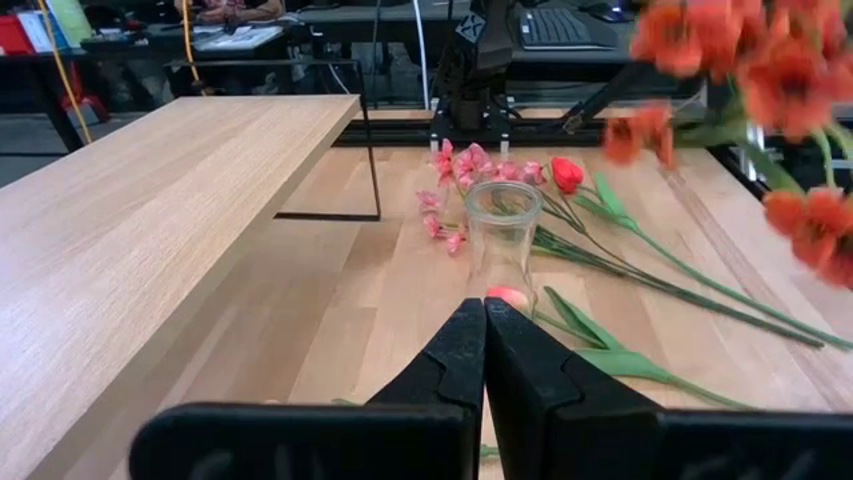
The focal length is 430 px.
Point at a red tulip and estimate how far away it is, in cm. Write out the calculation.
Location: (567, 171)
Endpoints: (567, 160), (567, 194)
Apparent size = 194 - 160 = 34 px
Real size ~ 4.2 cm
Depth = focal length * real size / apparent size = 430 * 4.2 / 34 = 53.1 cm
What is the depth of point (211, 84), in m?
1.865
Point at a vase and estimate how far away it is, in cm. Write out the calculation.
Location: (501, 202)
Endpoints: (470, 245), (530, 249)
Apparent size = sqrt((530 - 470)**2 + (249 - 245)**2) = 60 px
Real size ~ 3.7 cm
Depth = focal length * real size / apparent size = 430 * 3.7 / 60 = 26.5 cm
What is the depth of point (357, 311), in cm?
38.8
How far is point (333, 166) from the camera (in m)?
0.642
